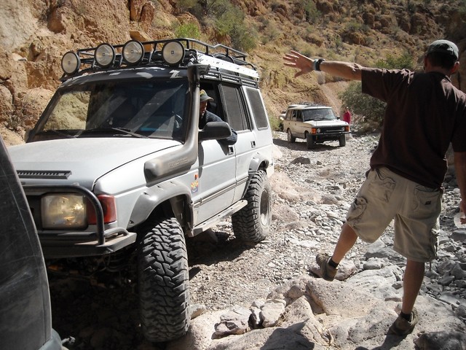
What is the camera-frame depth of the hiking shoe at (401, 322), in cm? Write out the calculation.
Edge pixels: (415, 308), (396, 335)
Physical span across the view ≈ 20.3 cm
Span in the image = sqrt((415 - 396)^2 + (335 - 308)^2) = 33 px
Focal length ≈ 470 px
Distance from the camera = focal length * physical span / span in the image = 470 * 20.3 / 33 = 289.1 cm
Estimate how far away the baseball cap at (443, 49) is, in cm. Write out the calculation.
Edge pixels: (428, 46), (458, 51)
Physical span across the view ≈ 18.5 cm
Span in the image = sqrt((458 - 428)^2 + (51 - 46)^2) = 30 px
Distance from the camera = focal length * physical span / span in the image = 470 * 18.5 / 30 = 289.8 cm
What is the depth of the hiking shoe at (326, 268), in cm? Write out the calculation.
Edge pixels: (322, 253), (331, 281)
Physical span across the view ≈ 20.9 cm
Span in the image = sqrt((331 - 322)^2 + (281 - 253)^2) = 29 px
Distance from the camera = focal length * physical span / span in the image = 470 * 20.9 / 29 = 338.7 cm
